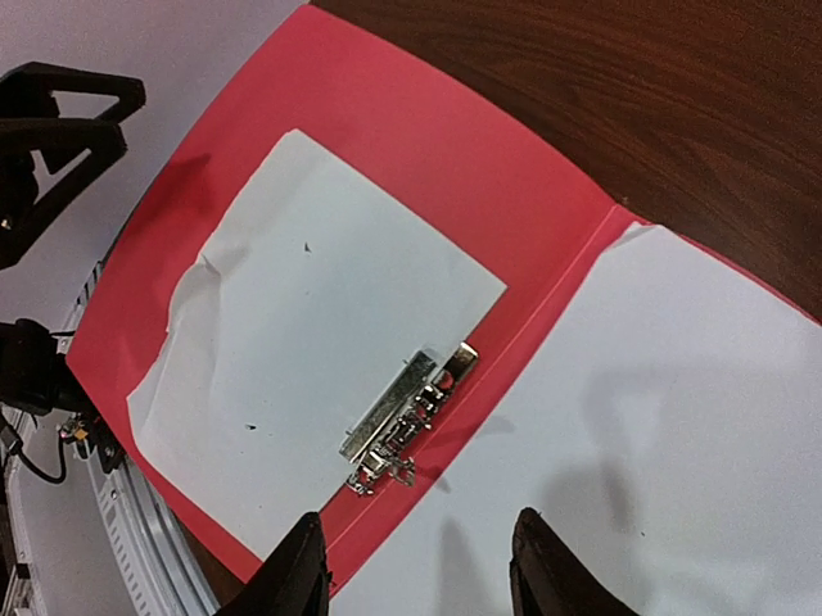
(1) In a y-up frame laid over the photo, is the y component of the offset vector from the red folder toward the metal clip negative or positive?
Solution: negative
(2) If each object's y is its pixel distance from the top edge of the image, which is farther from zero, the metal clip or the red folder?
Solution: the metal clip
